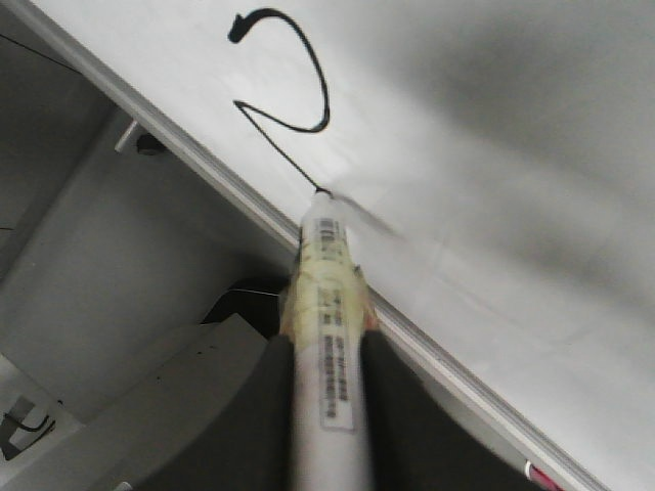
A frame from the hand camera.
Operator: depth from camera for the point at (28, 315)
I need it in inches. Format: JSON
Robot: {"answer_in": 54.8}
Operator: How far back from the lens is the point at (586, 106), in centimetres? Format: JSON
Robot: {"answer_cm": 8.8}
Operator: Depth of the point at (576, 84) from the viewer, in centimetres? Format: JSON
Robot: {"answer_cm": 8.6}
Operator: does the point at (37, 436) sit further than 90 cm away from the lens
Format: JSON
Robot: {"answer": false}
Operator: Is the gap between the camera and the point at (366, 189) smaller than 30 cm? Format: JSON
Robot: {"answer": true}
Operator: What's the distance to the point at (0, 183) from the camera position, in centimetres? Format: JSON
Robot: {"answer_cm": 118.4}
